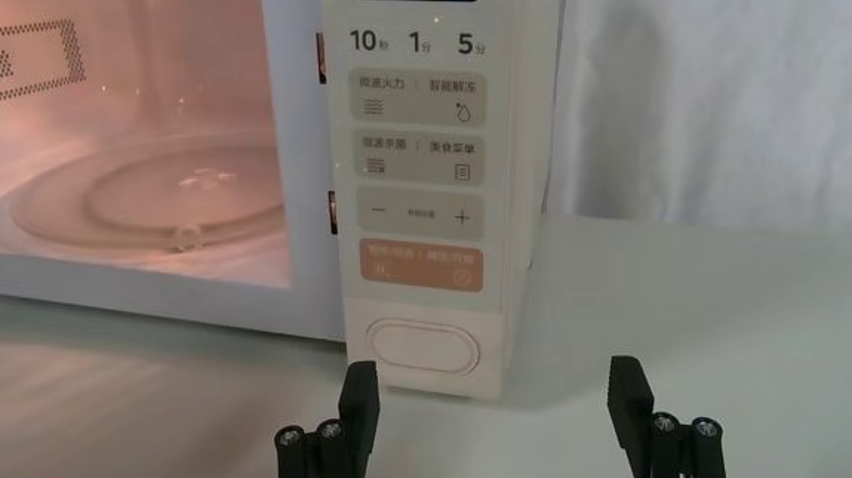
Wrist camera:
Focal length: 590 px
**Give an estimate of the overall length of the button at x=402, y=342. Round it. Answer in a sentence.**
Lengthwise, the button at x=402, y=342 comes in at around 6 cm.

